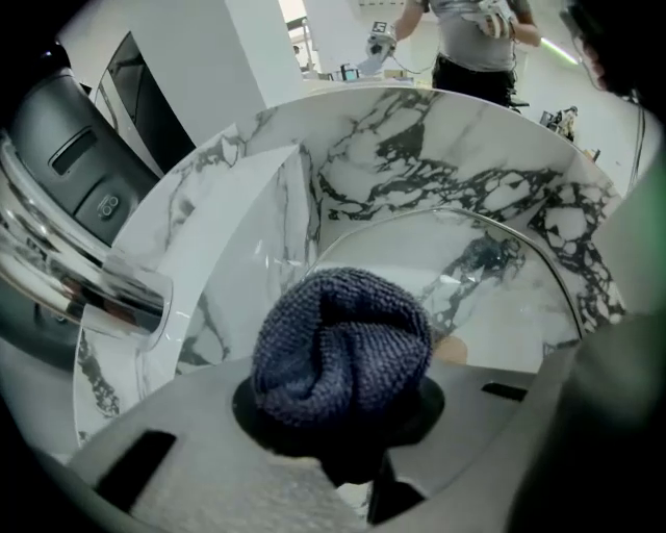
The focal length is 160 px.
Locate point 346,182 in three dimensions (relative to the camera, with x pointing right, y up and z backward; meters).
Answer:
(0.018, 0.104, -0.185)

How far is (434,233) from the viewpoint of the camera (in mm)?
194

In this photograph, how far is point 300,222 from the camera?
160mm

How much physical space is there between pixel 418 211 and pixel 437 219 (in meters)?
0.031

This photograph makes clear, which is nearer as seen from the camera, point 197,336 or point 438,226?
point 197,336

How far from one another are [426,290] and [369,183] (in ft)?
0.474

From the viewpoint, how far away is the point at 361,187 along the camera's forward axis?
7.33 inches

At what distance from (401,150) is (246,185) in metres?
0.151

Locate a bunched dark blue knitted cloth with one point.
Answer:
(339, 338)

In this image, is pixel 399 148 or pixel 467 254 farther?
pixel 467 254

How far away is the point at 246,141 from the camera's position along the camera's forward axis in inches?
5.83

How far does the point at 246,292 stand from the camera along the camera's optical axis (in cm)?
9.6

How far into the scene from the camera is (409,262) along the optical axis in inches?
7.27

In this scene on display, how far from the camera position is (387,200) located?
193 millimetres

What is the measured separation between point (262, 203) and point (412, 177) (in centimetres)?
16.1

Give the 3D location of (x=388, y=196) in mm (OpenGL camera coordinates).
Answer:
(73, 89, -187)

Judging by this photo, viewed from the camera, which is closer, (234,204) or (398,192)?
(234,204)

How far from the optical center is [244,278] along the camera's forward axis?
94 millimetres
